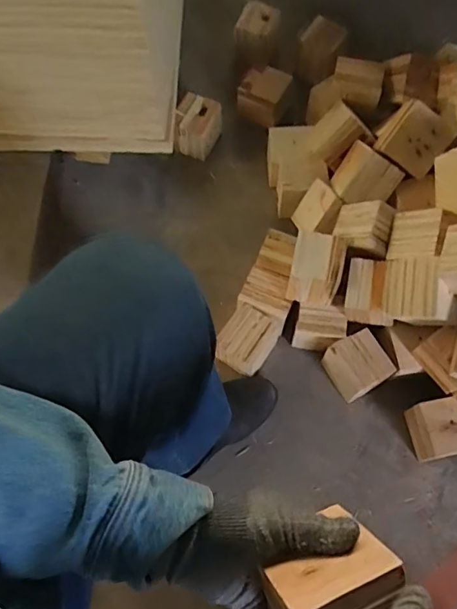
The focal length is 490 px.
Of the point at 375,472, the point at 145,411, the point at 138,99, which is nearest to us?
the point at 145,411

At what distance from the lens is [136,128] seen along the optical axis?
1.06 meters

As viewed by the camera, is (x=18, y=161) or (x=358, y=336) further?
(x=18, y=161)

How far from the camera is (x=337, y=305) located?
907 millimetres

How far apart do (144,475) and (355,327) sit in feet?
2.01

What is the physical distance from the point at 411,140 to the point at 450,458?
593mm

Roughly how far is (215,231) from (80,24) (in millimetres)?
467

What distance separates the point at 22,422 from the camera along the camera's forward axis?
369 mm

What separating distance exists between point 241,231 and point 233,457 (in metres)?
0.52

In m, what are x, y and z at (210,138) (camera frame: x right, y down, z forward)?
(-0.044, -0.419, 1.289)

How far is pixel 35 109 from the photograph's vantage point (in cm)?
99.7

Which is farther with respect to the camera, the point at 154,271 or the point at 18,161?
the point at 18,161

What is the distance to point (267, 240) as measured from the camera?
0.98m

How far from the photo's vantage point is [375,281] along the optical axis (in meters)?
0.85

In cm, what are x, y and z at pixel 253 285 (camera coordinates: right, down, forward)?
(4.9, -3.5, 94.1)

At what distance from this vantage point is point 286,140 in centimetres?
118.3

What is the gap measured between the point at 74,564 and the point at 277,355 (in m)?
0.65

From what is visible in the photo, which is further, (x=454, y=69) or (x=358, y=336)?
(x=454, y=69)

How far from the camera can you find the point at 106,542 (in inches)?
13.62

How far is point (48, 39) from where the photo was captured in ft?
2.89

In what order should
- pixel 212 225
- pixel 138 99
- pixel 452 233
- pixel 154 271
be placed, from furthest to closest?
pixel 212 225 > pixel 138 99 > pixel 452 233 > pixel 154 271

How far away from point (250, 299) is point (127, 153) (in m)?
0.45

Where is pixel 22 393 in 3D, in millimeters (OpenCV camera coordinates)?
(-162, 70, 391)
